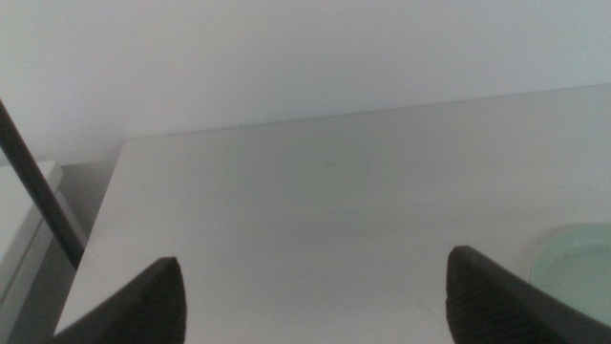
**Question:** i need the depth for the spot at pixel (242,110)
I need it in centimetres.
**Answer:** 65.0 cm

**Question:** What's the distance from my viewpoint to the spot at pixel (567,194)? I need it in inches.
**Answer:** 20.0 in

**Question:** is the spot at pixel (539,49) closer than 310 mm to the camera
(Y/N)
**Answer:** N

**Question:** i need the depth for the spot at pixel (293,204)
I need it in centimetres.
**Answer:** 51.7 cm

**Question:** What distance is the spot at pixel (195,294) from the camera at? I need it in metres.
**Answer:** 0.421 m

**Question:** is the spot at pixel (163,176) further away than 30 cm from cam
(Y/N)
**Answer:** Y

